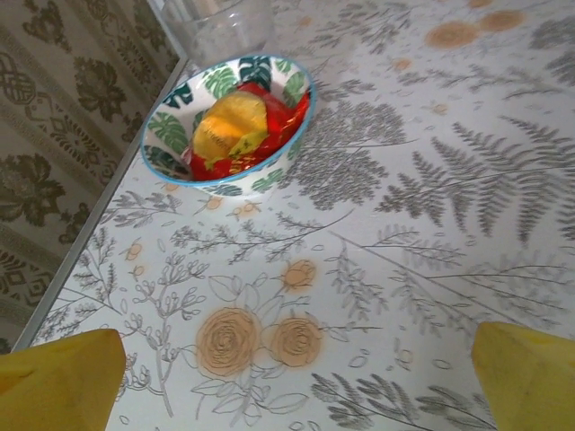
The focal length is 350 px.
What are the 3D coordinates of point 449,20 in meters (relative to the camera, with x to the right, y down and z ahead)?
(0.152, -0.181, 0.323)

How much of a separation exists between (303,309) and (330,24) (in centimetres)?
31.3

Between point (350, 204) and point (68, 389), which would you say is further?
point (350, 204)

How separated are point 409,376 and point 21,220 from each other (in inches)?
14.19

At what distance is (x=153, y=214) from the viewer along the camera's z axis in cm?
28.3

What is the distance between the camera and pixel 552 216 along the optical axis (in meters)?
0.19

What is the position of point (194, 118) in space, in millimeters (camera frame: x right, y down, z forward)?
(-72, -77, 279)

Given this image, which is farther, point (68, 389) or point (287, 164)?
point (287, 164)

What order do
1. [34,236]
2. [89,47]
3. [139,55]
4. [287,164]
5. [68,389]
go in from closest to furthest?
[68,389]
[287,164]
[34,236]
[89,47]
[139,55]

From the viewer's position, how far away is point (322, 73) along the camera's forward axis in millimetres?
328

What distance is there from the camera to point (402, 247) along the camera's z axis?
209 mm

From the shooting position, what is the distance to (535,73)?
258 mm

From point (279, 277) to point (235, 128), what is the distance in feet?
0.34

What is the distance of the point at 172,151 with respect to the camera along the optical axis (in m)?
0.26

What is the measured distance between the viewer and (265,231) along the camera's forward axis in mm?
243

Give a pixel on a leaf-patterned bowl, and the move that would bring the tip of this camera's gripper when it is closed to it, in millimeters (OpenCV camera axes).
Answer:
[229, 121], offset (-40, -99, 150)

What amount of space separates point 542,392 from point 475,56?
0.29 metres

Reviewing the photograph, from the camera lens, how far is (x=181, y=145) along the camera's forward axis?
0.27 metres
